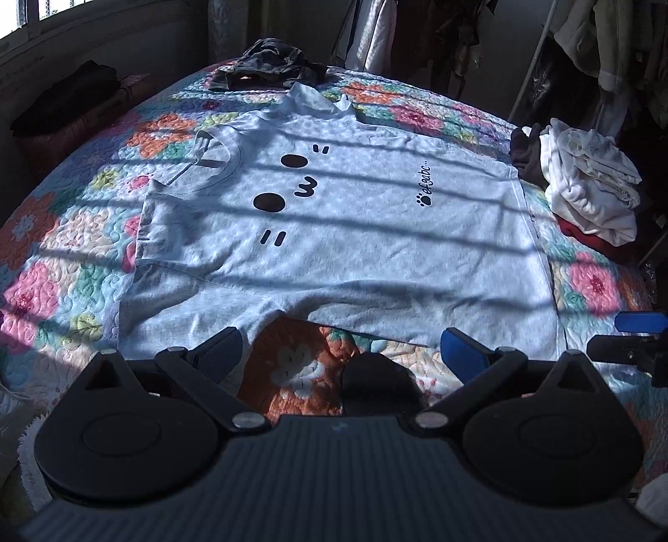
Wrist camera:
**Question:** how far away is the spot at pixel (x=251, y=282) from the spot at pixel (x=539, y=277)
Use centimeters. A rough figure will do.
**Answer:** Roughly 45 centimeters.

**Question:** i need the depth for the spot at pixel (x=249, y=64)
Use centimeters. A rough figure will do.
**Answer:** Roughly 74 centimeters.

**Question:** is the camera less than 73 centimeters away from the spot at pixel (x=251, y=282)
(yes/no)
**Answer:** Yes.

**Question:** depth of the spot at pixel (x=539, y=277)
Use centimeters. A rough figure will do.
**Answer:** Roughly 44 centimeters.

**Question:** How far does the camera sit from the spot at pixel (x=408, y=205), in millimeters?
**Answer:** Roughly 508 millimeters.

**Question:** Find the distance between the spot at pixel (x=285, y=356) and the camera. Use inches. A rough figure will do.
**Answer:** Roughly 13 inches.

